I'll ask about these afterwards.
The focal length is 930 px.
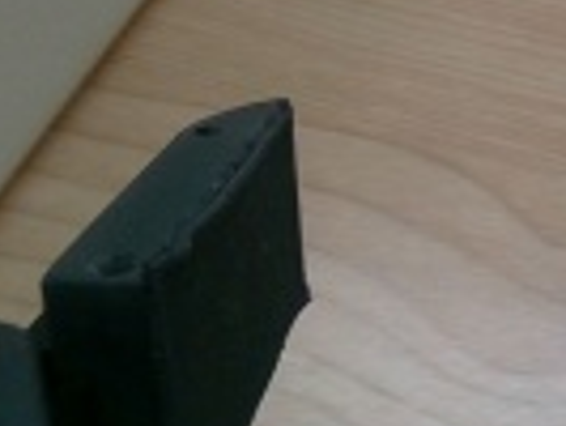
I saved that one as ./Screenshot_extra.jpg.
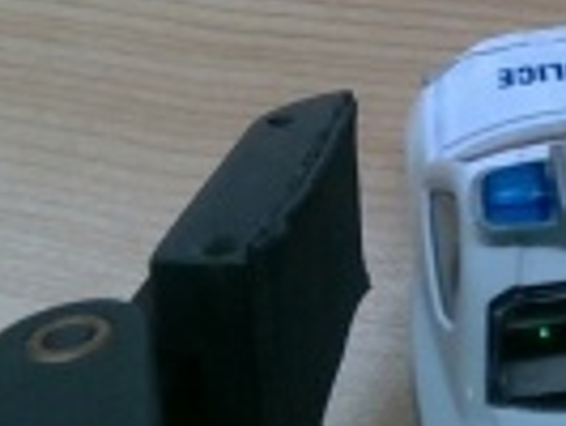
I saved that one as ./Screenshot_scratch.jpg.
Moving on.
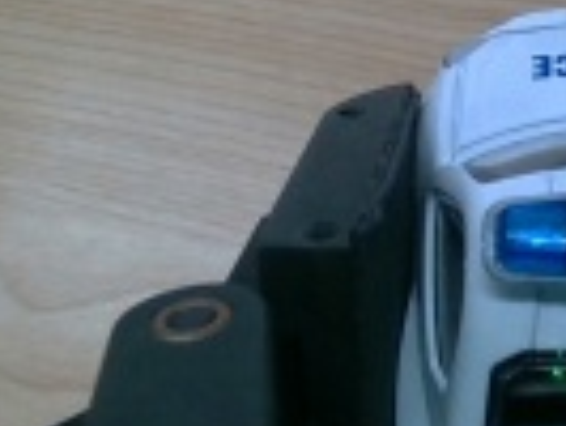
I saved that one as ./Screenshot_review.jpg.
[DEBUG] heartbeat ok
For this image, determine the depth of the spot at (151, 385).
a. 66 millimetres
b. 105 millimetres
a
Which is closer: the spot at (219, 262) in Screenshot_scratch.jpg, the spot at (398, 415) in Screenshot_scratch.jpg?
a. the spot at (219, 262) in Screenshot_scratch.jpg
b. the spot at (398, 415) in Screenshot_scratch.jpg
a
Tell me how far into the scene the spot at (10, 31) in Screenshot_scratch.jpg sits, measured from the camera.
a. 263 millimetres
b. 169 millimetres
b
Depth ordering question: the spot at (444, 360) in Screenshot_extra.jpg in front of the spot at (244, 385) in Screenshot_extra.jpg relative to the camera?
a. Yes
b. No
b
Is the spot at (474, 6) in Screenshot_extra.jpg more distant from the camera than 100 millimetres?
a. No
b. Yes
b
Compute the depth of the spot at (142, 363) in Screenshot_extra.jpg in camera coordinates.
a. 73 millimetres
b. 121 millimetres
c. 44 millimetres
a
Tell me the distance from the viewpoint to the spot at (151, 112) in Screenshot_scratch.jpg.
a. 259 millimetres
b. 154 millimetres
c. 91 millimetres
b
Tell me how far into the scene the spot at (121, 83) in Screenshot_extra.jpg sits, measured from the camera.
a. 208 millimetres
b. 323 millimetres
a
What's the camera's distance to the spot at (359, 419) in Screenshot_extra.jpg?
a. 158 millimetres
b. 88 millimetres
a
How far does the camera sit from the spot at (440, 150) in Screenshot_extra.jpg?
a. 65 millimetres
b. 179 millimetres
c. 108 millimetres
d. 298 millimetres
b
